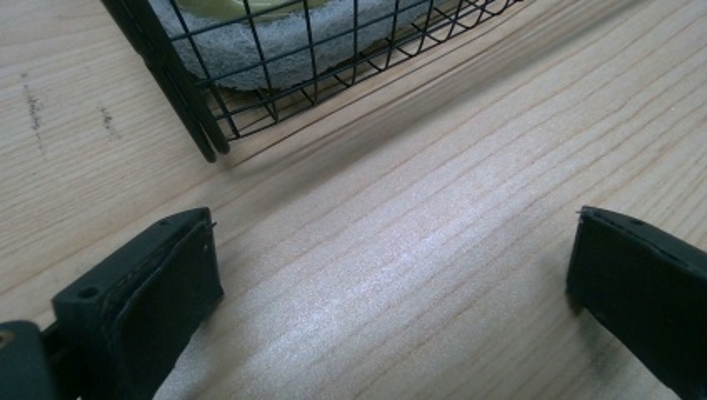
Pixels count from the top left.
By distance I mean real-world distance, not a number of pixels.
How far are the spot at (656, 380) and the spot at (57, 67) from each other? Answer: 20.9cm
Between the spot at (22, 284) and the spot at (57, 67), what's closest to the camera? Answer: the spot at (22, 284)
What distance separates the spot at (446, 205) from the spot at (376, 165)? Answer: 2.5cm
